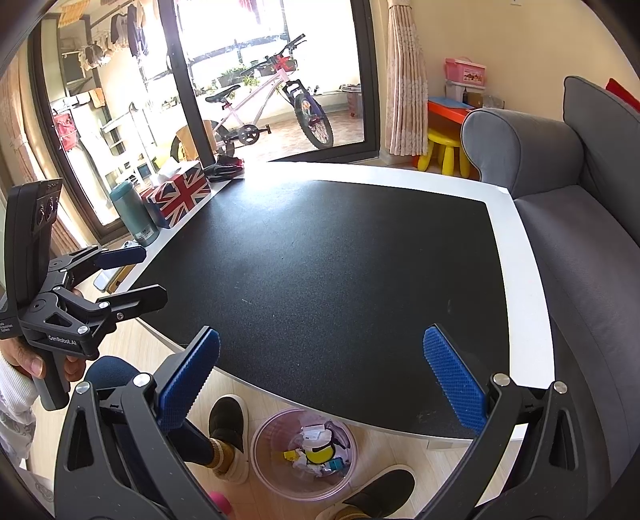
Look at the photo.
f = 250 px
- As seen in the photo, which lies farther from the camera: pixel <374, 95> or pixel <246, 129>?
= pixel <246, 129>
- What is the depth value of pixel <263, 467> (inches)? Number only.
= 14.2
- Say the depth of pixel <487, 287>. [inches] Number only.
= 11.5
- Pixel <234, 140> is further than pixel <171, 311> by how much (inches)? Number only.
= 46.7
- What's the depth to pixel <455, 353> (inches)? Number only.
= 3.3
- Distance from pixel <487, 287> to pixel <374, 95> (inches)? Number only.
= 57.3
